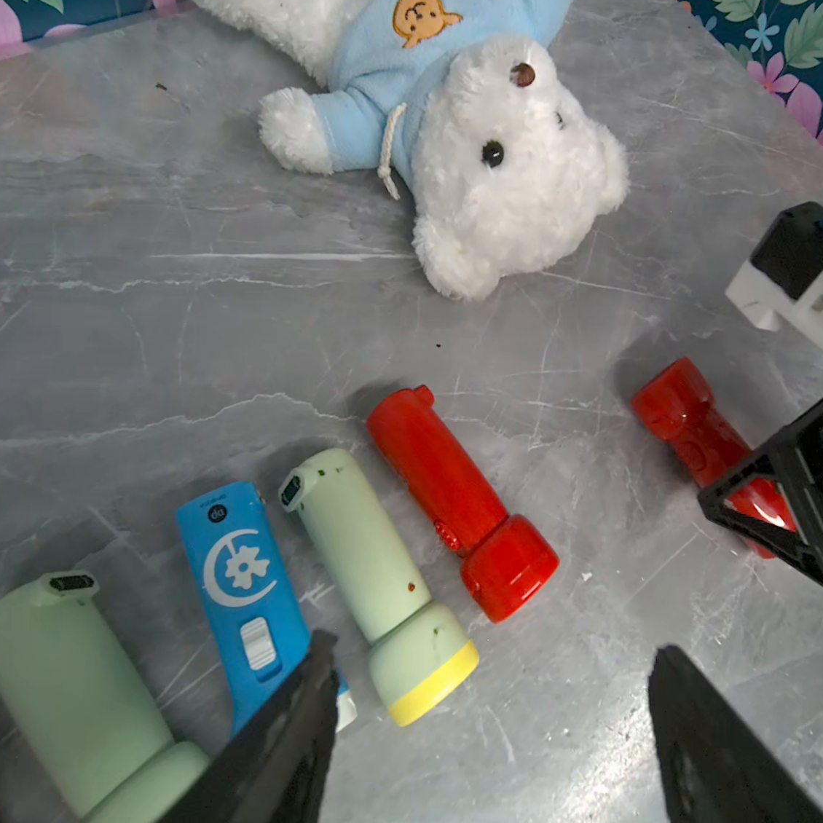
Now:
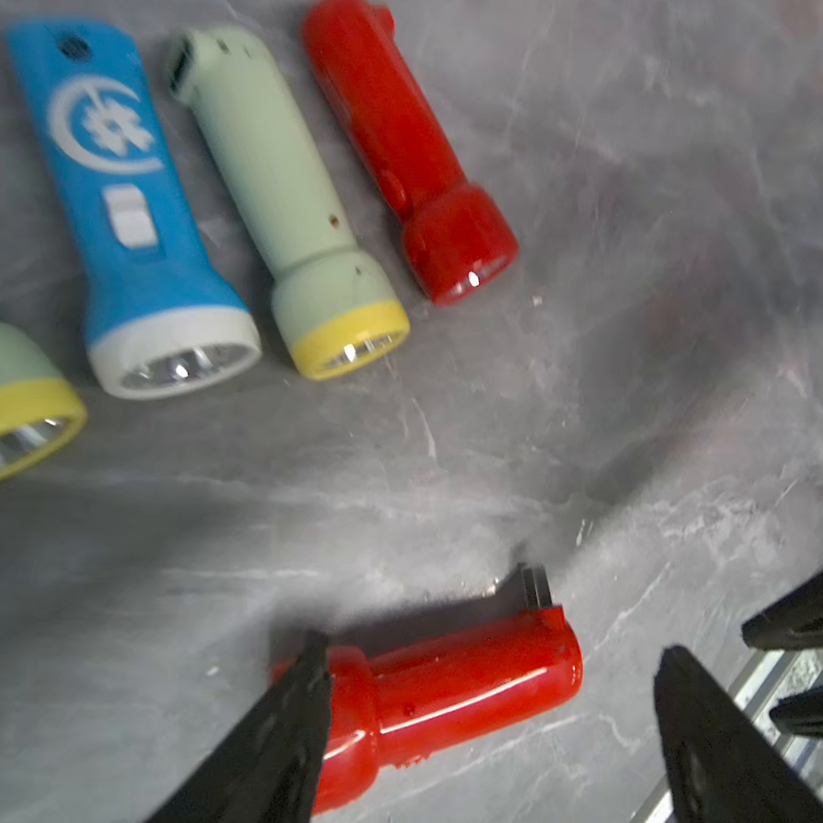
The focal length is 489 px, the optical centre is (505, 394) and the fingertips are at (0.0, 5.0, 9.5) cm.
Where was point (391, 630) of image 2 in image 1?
out of view
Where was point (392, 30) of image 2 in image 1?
[432, 403]
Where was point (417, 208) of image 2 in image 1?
[470, 552]
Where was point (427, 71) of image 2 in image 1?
[464, 404]
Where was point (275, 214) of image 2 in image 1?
[367, 596]
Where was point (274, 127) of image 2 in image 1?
[356, 524]
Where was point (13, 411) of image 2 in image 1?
out of view
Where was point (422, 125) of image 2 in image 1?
[465, 481]
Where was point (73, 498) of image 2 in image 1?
out of view
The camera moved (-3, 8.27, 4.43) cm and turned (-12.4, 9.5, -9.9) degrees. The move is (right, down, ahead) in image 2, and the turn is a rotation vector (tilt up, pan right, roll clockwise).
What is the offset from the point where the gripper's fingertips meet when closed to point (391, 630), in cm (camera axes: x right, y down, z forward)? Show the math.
Match in image 1: out of view, so can't triangulate
Depth by eye ≈ 20.5 cm
Right of the camera ≈ -4.7 cm
Down from the camera ≈ 9.2 cm
Offset = (right, down, depth) - fingertips = (-4.7, 9.2, 20.5) - (0.0, 5.0, 9.5) = (-4.7, 4.2, 11.0) cm
Between the fingers? no
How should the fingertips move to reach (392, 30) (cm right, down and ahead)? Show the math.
Match in image 1: (432, 403)
Lens distortion: small, but non-square pixels can throw off triangulation
Depth by eye ≈ 20.8 cm
Right of the camera ≈ -4.8 cm
Down from the camera ≈ -14.5 cm
Offset = (right, down, depth) - fingertips = (-4.8, -14.5, 20.8) - (0.0, 5.0, 9.5) = (-4.8, -19.5, 11.3) cm
Between the fingers? no
